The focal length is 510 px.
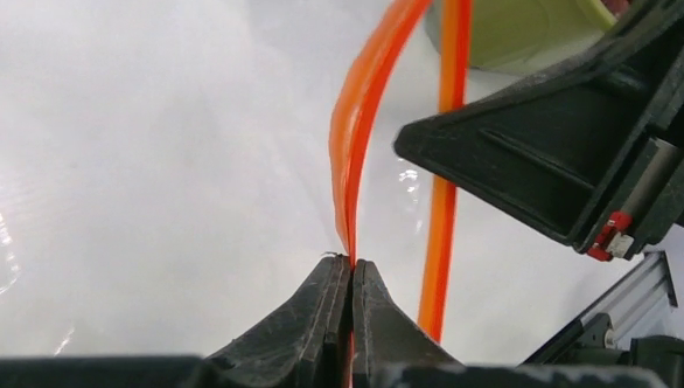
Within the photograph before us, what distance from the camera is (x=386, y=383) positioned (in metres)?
0.033

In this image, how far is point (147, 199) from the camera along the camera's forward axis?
33.3 cm

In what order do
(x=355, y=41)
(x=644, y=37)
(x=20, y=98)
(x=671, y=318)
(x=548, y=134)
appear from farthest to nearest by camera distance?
(x=671, y=318) > (x=355, y=41) > (x=20, y=98) > (x=548, y=134) > (x=644, y=37)

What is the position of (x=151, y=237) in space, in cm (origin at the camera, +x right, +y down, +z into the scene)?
(-12.2, 2.8, 33.1)

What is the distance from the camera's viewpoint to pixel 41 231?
29.7 centimetres

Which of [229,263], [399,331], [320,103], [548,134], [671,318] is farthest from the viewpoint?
[671,318]

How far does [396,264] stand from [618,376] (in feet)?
1.373

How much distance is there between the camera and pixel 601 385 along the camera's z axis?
32 mm

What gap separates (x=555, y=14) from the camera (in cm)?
40.1

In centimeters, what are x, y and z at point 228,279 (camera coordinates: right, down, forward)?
(-7.9, 6.0, 35.7)

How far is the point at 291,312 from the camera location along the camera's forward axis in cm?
10.1

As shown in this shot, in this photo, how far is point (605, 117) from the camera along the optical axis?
0.592 feet

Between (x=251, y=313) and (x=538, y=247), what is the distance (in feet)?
1.192

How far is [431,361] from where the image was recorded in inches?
3.00

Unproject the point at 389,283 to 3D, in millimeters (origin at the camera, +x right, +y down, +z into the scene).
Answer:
(42, 78, 439)

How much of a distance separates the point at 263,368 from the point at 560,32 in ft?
1.393

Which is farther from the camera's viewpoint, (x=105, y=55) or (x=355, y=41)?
(x=355, y=41)

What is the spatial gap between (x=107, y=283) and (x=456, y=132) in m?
0.233

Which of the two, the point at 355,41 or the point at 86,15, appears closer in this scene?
the point at 86,15

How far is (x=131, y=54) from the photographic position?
340 mm

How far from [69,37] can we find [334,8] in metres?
0.213

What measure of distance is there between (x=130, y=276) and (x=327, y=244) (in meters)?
0.149

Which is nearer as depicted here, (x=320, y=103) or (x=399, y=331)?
(x=399, y=331)
